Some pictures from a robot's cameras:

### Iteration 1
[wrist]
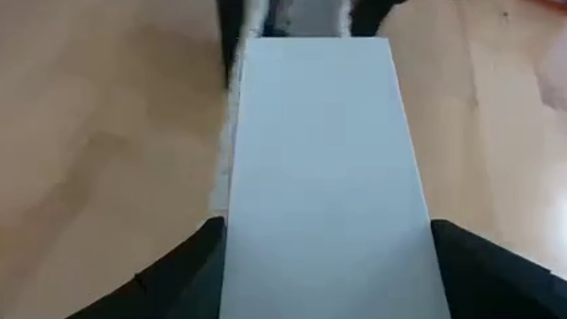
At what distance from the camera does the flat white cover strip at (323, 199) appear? 4.1 in, roughly.

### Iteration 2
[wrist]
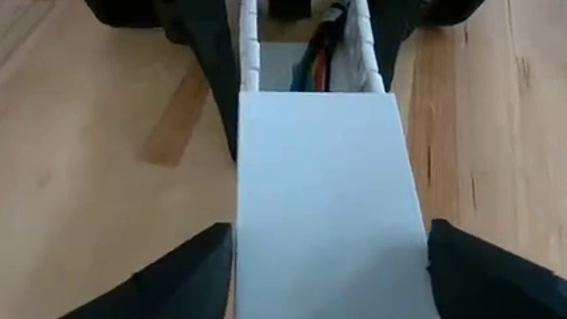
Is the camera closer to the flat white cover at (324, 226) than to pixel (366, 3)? Yes
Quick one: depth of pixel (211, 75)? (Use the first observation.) Around 8.7 in.
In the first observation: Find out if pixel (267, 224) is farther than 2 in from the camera Yes
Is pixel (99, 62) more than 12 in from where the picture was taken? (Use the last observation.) No
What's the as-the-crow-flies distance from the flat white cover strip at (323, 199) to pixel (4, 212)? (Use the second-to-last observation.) Roughly 5.0 in in a straight line.
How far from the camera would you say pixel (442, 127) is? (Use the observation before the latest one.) Somewhere near 8.8 in.
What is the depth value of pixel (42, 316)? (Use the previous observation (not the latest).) Roughly 5.7 in.
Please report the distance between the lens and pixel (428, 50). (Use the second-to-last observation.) It's roughly 10.3 in from the lens.
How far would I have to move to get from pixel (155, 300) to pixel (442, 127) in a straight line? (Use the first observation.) Approximately 7.6 in.
